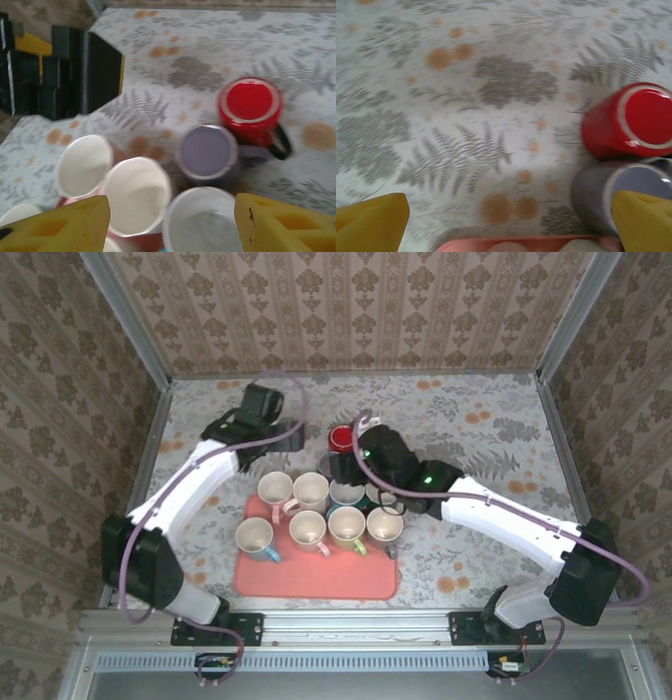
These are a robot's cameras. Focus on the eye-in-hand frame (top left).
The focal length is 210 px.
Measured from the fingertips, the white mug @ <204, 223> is 0.21 m away.
